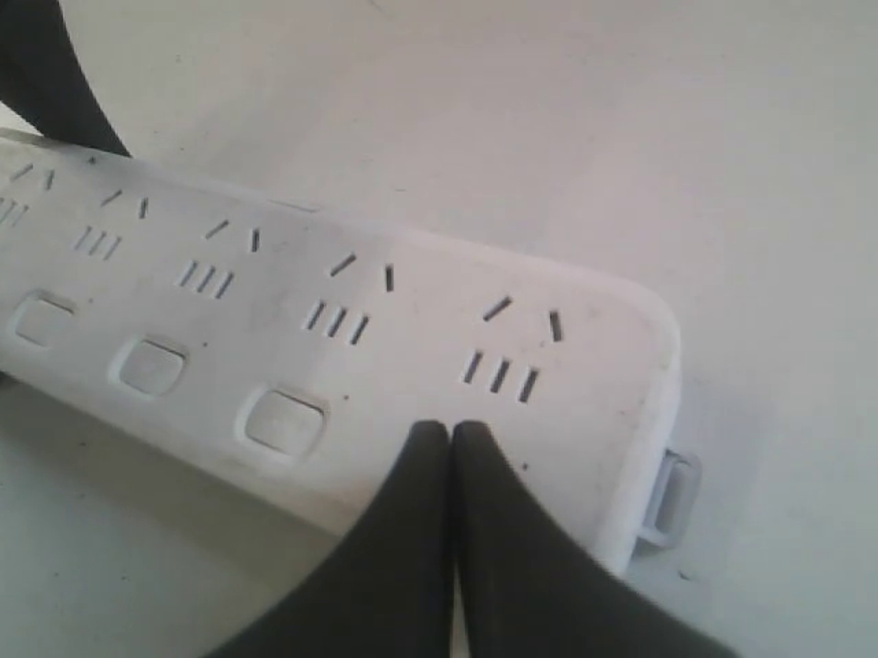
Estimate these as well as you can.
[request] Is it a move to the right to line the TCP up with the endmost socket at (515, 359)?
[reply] Yes
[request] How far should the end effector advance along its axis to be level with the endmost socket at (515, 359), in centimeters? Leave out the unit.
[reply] 1.3
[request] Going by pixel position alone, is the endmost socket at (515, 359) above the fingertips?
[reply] Yes
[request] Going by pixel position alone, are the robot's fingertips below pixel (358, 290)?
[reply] Yes
